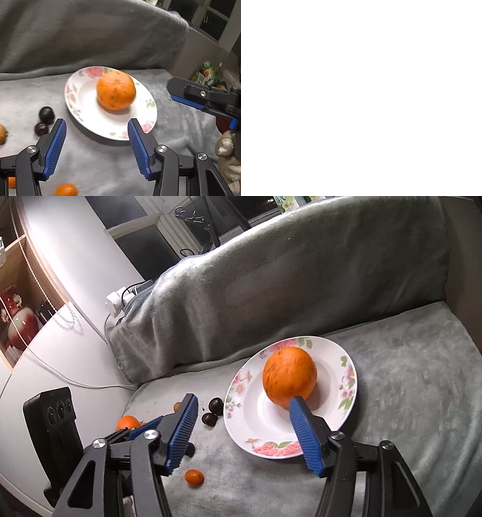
### Depth reading at the spot at column 90, row 155? Say it as you would aloud.
Twenty centimetres

### What distance is there between the spot at column 106, row 97 and the floral plate at pixel column 82, row 109? Say it as you would aloud.
Five centimetres

### Can you tell how far the floral plate at pixel column 82, row 109 is from the camera? Say it as you would aloud.
Twenty-three centimetres

### Which one is farther, camera-wise: the spot at column 67, row 109 or the spot at column 164, row 158?
The spot at column 67, row 109

### Could you check if the spot at column 107, row 135 is closer to the camera than 8 centimetres? (Y/N)
N

### From the camera, how far is the spot at column 91, row 36? Say it as you would aloud.
Twenty-seven centimetres

### please estimate depth for the spot at column 106, row 97
Say it as you would aloud.
Twenty-four centimetres

